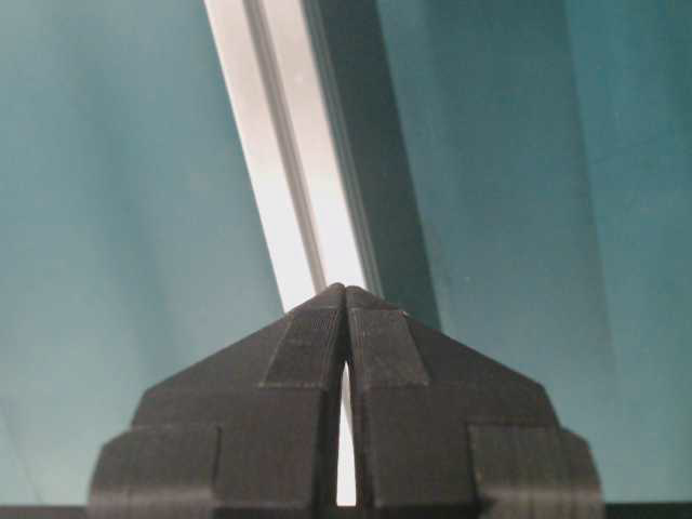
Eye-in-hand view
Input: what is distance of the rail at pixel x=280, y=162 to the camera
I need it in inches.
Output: about 8.9 inches
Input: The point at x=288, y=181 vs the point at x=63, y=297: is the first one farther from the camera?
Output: no
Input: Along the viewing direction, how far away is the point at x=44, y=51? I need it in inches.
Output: about 10.8 inches
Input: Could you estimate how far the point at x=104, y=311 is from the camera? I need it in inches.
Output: about 11.8 inches
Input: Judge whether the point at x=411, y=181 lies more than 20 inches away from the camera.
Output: no
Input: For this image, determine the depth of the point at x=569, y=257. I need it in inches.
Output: about 11.0 inches
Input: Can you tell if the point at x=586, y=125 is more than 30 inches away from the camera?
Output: no
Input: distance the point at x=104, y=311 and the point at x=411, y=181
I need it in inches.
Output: about 5.6 inches
